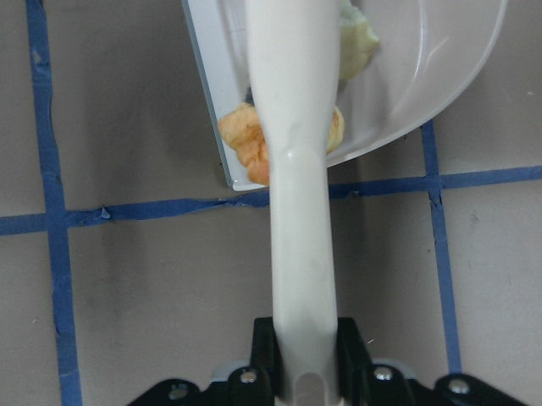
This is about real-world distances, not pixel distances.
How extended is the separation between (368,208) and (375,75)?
0.274 ft

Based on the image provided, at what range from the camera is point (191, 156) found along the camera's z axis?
0.236 m

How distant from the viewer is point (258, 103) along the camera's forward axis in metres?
0.153

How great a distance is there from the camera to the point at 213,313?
23.3 cm

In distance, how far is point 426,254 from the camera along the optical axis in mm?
265

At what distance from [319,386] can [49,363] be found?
16.2 centimetres

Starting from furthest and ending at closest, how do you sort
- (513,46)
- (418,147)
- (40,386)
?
1. (513,46)
2. (418,147)
3. (40,386)

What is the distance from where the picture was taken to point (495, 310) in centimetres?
27.4

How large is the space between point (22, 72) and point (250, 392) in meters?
0.215

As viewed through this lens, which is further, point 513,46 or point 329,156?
point 513,46

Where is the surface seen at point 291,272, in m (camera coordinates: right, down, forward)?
(0.007, 0.025, 0.141)

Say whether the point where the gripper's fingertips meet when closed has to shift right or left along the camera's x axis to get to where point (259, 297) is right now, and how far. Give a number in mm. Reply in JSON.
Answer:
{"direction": "left", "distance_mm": 21}

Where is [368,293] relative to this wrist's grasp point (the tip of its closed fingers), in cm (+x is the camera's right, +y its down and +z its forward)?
(4.9, 0.0, 9.4)

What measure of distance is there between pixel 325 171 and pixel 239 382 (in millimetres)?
80

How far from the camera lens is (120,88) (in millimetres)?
228

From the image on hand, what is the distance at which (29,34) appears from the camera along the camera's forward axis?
22.0 centimetres

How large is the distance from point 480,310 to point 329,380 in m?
0.185

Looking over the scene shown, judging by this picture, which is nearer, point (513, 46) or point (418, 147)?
point (418, 147)

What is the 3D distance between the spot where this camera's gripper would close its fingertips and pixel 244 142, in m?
0.102

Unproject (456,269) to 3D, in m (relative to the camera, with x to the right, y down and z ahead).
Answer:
(0.126, 0.045, 0.269)

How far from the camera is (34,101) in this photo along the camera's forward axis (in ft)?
0.718

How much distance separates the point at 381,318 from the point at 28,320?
0.208m

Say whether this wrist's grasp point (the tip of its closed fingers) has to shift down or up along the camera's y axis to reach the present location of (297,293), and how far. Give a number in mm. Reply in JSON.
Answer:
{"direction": "up", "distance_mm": 26}

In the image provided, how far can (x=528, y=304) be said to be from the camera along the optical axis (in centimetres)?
28.0

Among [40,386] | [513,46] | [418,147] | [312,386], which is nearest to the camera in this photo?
[312,386]

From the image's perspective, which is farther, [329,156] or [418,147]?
[418,147]

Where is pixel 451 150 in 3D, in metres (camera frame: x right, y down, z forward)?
(0.124, -0.037, 0.273)
